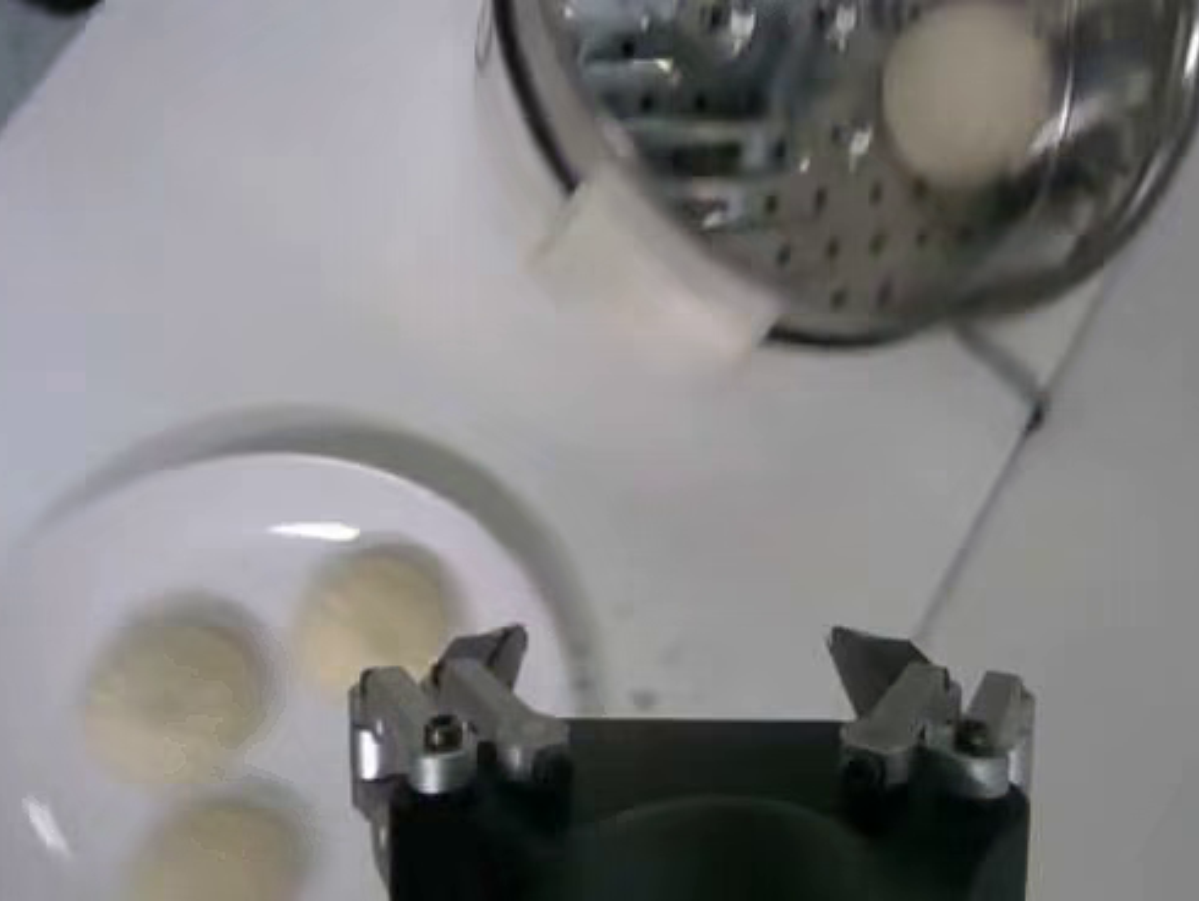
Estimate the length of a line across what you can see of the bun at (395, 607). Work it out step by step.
Actual size ≈ 8.0 cm
Opposite edges: (293, 639), (452, 590)
Apparent size = √((452 − 293)² + (639 − 590)²) = 166 px
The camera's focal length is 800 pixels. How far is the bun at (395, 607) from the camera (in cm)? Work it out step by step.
Depth = focal length × actual size / apparent size = 800 × 8.0 / 166 = 38.6 cm
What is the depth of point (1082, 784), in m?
0.460
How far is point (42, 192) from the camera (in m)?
0.376
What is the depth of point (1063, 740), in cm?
46.3
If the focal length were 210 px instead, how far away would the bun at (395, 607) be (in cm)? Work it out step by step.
Depth = focal length × actual size / apparent size = 210 × 8.0 / 166 = 10.1 cm
